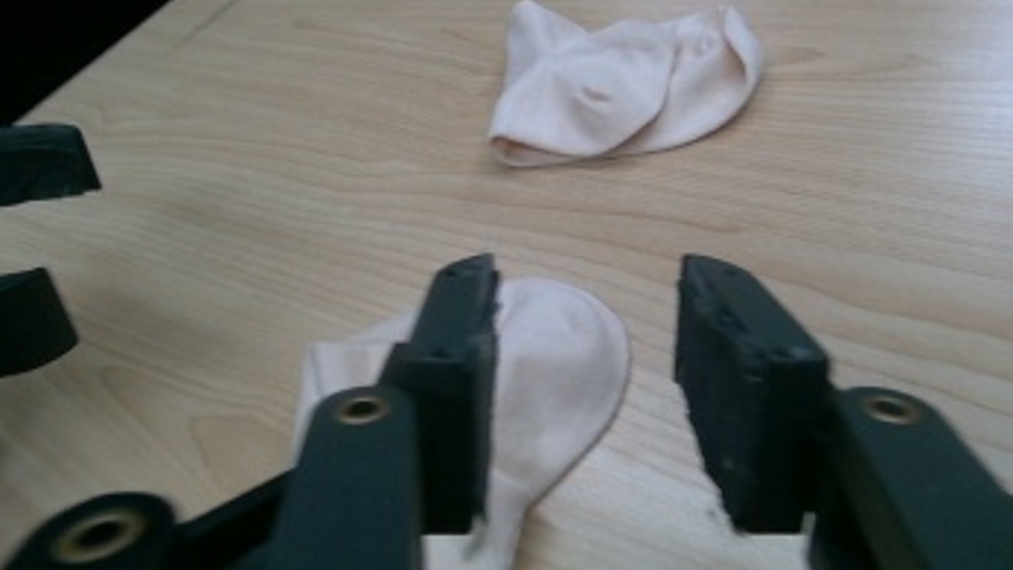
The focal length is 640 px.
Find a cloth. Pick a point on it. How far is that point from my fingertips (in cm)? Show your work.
Where the fingertips would meet: at (587, 309), depth ≈ 11.2 cm
Cloth: at (621, 91), depth ≈ 23.6 cm
Ahead = object depth - fingertip depth = 23.6 - 11.2 = 12.4 cm
Right of the fingertips ≈ 2.3 cm
Down from the fingertips ≈ -7.4 cm
Distance = sqrt(ahead^2 + right^2 + down^2) = sqrt(12.4^2 + 2.3^2 + (-7.4)^2) = 14.6 cm
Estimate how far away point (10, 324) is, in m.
0.14
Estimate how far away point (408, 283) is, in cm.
22.9
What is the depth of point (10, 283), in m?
0.14
